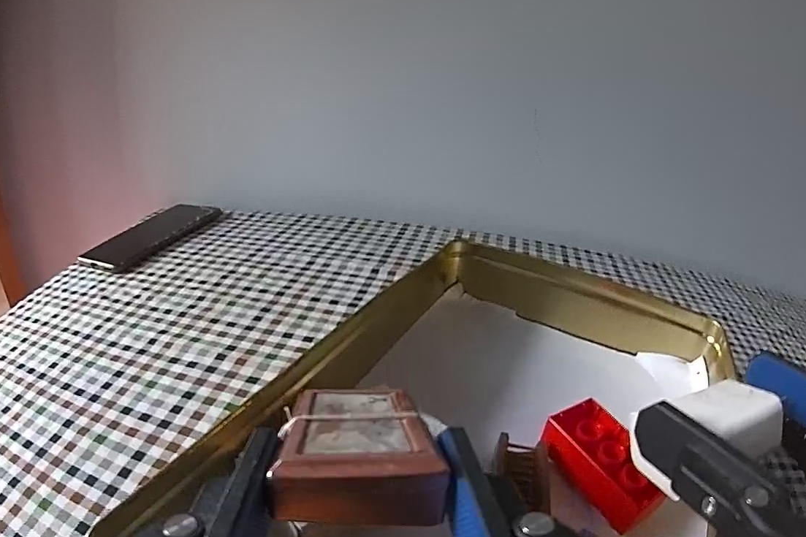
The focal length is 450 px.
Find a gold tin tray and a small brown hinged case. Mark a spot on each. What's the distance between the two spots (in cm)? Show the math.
Gold tin tray: pixel (576, 287), depth ≈ 26.2 cm
Small brown hinged case: pixel (353, 470), depth ≈ 9.6 cm
Difference across the image ≈ 15.2 cm
Depth difference = 26.2 - 9.6 = 16.6 cm
Straight-line distance = √(difference across the image² + depth difference²) = √(15.2² + 16.6²) = 22.5 cm
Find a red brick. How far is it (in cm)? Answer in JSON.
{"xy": [598, 470], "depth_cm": 15.6}
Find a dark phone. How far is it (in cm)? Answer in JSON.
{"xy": [149, 248], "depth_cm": 38.5}
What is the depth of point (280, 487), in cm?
9.5
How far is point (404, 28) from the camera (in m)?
0.370
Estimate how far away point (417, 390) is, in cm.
23.0
